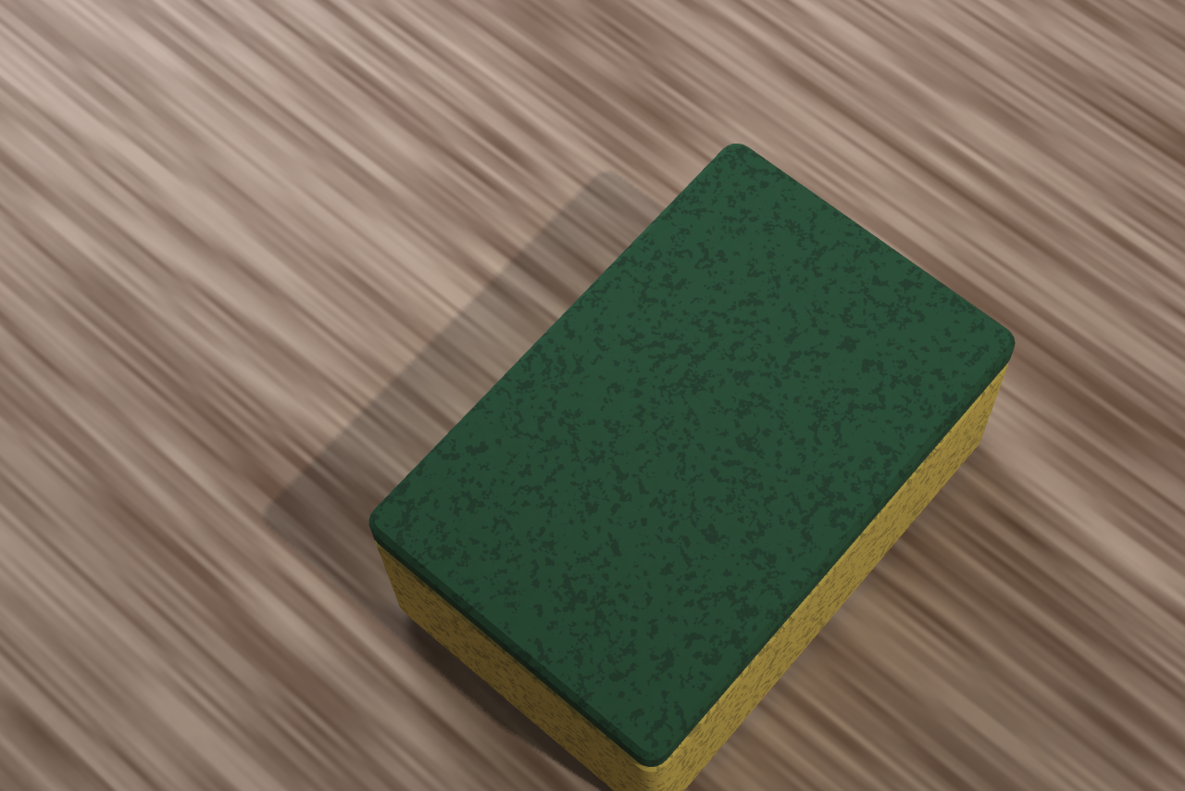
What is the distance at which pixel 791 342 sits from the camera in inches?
12.59

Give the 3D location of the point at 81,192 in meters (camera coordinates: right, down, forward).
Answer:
(-0.100, -0.040, 0.384)

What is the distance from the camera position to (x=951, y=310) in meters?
0.321

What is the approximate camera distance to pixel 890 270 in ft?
1.065

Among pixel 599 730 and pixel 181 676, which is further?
pixel 181 676

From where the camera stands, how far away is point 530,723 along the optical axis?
1.103 ft

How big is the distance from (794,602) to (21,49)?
0.665 ft

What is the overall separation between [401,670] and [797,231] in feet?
0.333

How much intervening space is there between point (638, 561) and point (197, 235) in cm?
12.5

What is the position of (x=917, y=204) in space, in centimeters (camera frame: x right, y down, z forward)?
(6.2, -3.6, 37.7)

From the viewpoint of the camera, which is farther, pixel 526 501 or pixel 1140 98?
pixel 1140 98

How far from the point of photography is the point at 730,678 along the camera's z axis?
0.297 m

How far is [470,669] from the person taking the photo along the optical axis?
0.341 meters

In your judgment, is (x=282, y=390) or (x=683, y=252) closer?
(x=683, y=252)

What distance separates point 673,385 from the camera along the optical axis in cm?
31.7

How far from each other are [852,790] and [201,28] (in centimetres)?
19.9

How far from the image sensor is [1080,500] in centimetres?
35.0
